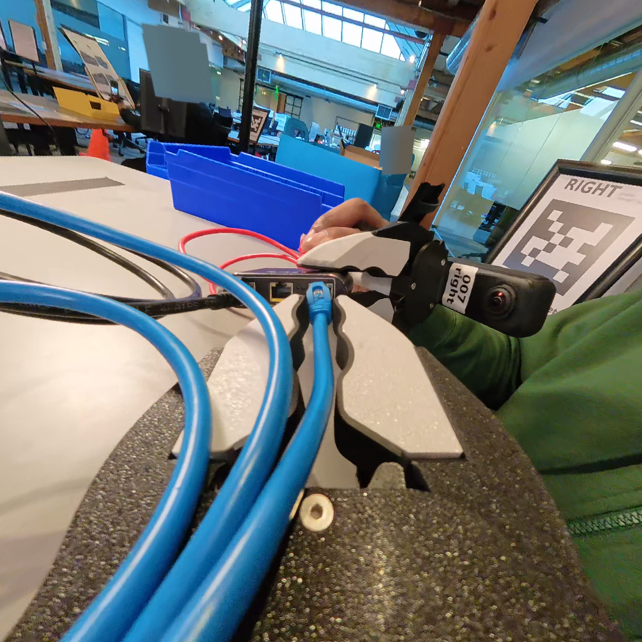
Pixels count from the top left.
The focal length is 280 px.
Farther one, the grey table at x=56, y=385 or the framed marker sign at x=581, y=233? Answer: The framed marker sign lies farther out.
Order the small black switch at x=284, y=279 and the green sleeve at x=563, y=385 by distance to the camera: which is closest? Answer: Going with the small black switch.
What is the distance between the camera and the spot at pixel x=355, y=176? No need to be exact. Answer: The depth is 843 millimetres.
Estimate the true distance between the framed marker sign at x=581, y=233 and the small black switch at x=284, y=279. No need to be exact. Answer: roughly 633 millimetres
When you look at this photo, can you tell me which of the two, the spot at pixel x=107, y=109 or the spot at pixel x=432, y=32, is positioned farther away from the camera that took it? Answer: It's the spot at pixel x=432, y=32.
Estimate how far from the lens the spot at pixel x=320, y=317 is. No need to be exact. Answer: Its depth is about 124 millimetres.
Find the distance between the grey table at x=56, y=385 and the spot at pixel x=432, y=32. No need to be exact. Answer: Somewhere around 6728 millimetres.
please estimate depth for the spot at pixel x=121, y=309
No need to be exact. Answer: Approximately 82 millimetres.
